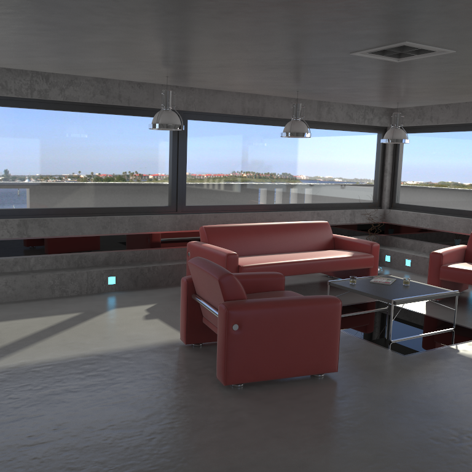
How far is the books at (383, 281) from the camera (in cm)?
634.6
